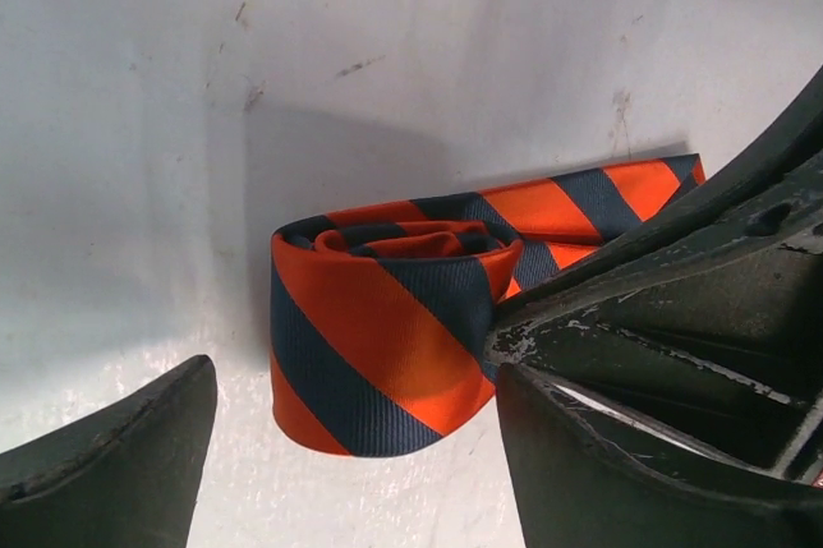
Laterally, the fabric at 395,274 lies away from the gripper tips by 11 mm to the right.
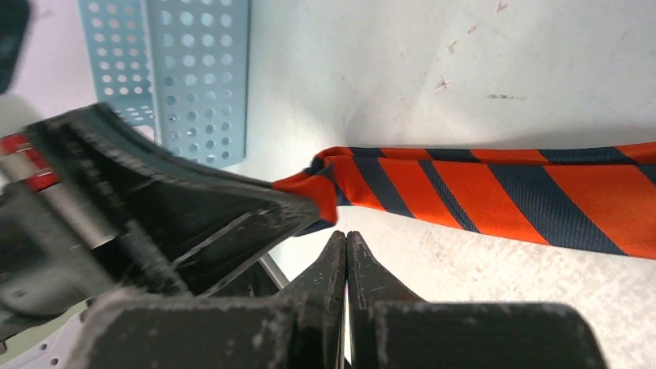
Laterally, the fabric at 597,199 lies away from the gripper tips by 96 mm to the right.
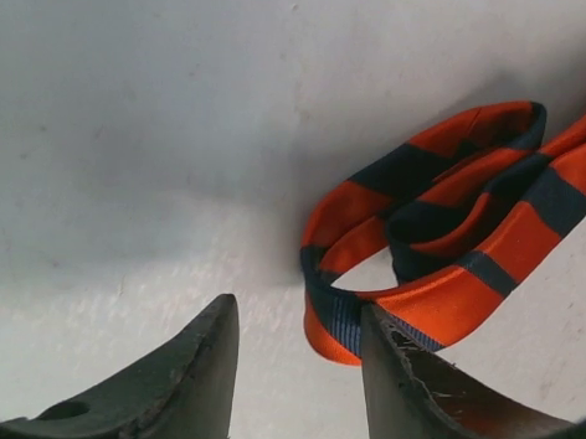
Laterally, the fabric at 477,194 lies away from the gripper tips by 60 mm to the right.
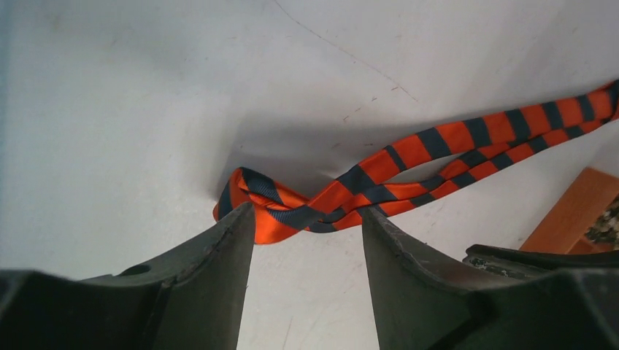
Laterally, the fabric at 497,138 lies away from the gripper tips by 192 mm to the right.
